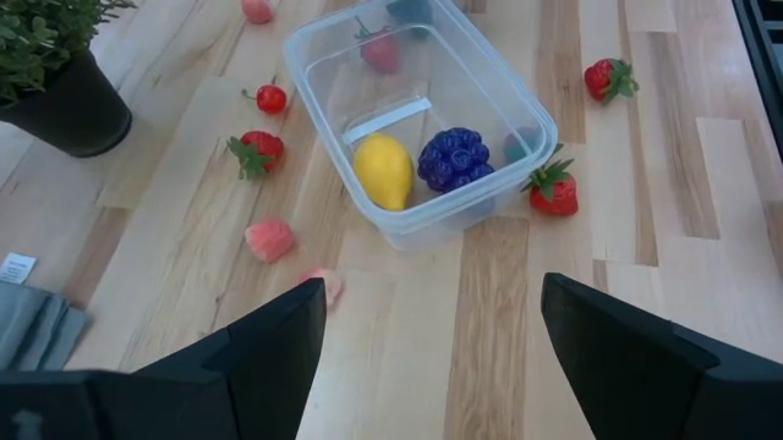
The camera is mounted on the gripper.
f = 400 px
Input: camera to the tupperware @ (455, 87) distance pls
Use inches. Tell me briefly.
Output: In this image, the depth of the tupperware @ (455, 87) is roughly 12.0 in.
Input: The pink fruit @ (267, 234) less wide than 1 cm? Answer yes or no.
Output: no
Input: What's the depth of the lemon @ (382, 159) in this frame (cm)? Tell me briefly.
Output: The camera is separated from the lemon @ (382, 159) by 27.7 cm.
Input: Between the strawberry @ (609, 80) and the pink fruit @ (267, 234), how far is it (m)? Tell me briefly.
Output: The estimated distance from the strawberry @ (609, 80) to the pink fruit @ (267, 234) is 0.291 m.
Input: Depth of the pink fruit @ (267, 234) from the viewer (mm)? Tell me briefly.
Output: From the lens, the pink fruit @ (267, 234) is about 277 mm away.
